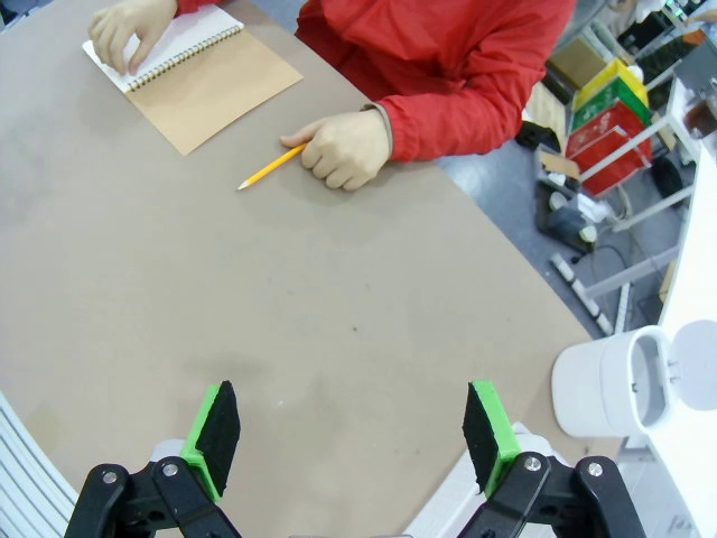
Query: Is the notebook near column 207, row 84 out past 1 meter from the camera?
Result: No
